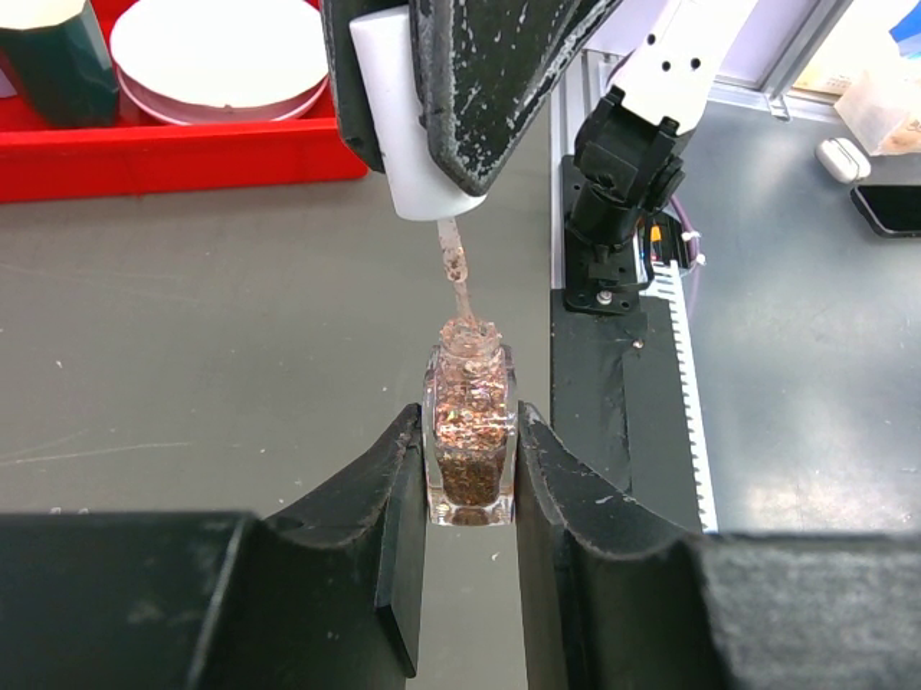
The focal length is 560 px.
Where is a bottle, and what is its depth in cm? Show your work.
Position in the image: (471, 398)
Opposite edges: (470, 321), (470, 525)
Apparent span = 525 - 321 = 204 px
Actual span ≈ 4.7 cm
Depth = focal length × actual span / apparent span = 560 × 4.7 / 204 = 12.9 cm
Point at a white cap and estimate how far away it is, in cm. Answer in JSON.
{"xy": [423, 193], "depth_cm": 9.0}
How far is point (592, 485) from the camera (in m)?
0.093
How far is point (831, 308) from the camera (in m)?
0.558
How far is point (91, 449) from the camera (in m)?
0.384
